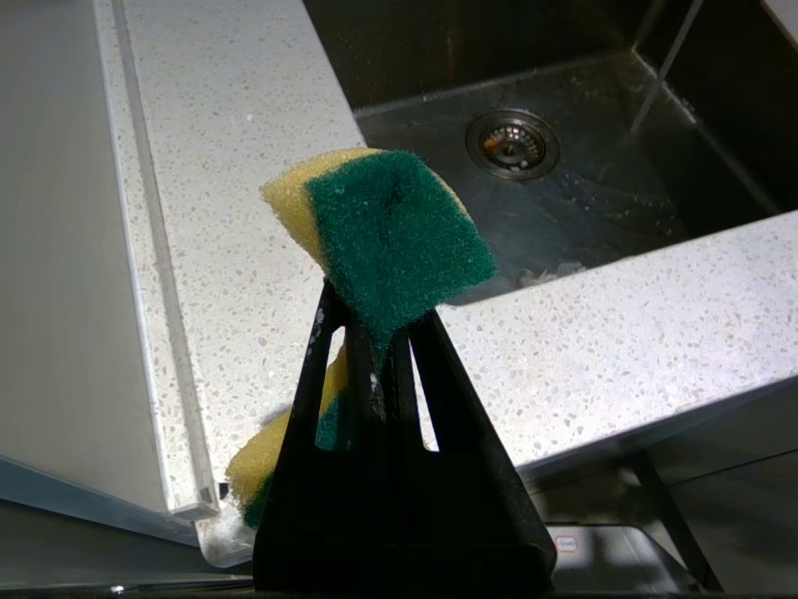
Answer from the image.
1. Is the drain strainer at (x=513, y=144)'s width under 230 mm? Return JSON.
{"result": true}
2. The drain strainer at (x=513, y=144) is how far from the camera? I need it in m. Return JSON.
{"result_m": 0.669}
